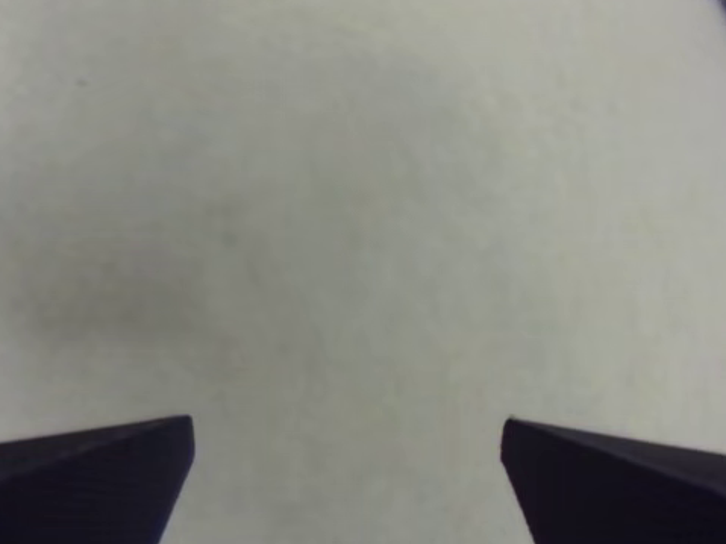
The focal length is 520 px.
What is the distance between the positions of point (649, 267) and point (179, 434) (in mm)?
276

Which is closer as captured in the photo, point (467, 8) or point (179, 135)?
point (179, 135)

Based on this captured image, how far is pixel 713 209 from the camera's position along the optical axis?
329mm

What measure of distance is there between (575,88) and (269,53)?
6.53 inches

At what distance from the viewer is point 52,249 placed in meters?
0.14

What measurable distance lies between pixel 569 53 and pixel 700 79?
0.619ft

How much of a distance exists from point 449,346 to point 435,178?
0.217 ft

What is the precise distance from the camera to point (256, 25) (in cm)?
16.9

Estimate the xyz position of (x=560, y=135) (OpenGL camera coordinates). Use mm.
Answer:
(98, 68, -241)

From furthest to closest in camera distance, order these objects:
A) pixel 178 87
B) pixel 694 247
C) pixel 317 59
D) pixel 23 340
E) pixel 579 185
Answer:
pixel 694 247 → pixel 579 185 → pixel 317 59 → pixel 178 87 → pixel 23 340

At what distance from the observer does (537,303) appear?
22.7 cm

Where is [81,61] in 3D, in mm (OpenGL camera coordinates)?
(-89, 69, -141)

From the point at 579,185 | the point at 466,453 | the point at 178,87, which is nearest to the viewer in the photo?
the point at 178,87

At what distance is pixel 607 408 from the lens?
0.25m

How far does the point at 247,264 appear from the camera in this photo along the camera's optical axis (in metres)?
0.17

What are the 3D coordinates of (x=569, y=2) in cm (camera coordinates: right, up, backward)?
(11.9, 15.6, -25.5)

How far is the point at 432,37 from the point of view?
20.6 cm

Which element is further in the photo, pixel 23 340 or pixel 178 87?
pixel 178 87

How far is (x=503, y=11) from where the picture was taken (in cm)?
22.8

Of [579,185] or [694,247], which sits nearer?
[579,185]

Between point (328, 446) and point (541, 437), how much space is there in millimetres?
102

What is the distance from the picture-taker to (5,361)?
12.8 cm

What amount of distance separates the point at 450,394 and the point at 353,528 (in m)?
0.07
